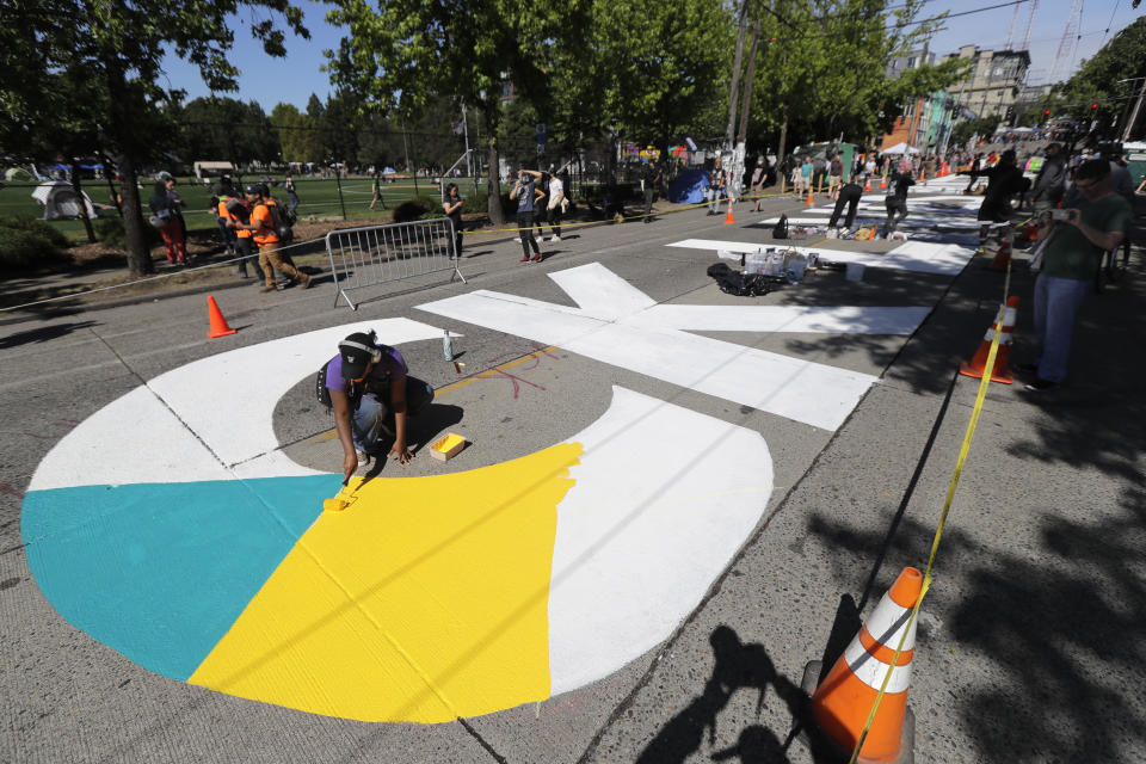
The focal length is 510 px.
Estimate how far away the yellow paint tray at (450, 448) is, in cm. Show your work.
Edge pixels: (431, 456), (464, 437)
True size ≈ 30.5 cm
Size in the image = √((464 - 431)² + (456 - 437)²) = 38 px
Depth = focal length · true size / size in the image = 510 · 30.5 / 38 = 409.3 cm
